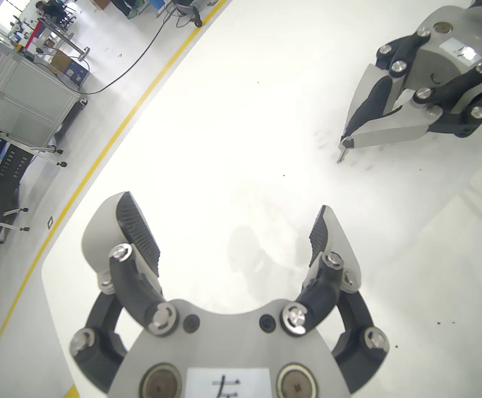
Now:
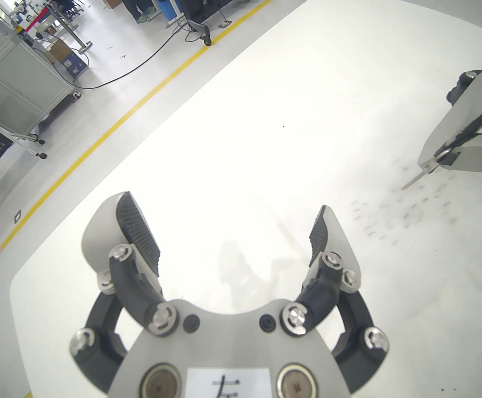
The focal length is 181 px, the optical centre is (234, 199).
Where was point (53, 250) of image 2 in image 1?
[71, 233]
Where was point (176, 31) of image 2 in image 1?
[166, 18]
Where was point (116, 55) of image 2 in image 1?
[114, 55]
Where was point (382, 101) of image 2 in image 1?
[358, 34]
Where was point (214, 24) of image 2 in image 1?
[202, 4]
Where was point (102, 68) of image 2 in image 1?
[103, 71]
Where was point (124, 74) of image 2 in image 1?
[123, 73]
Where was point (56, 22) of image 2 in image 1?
[52, 34]
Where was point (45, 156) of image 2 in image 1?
[65, 164]
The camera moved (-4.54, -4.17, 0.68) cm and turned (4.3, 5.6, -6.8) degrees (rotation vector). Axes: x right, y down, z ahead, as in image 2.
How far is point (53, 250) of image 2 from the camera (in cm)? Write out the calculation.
Same point in image 1: (71, 233)
Lens distortion: too large to triangulate
Estimated depth ~ 31.1 cm
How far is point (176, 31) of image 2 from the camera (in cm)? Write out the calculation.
Same point in image 1: (166, 18)
Lens distortion: too large to triangulate
Estimated depth ~ 206.0 cm
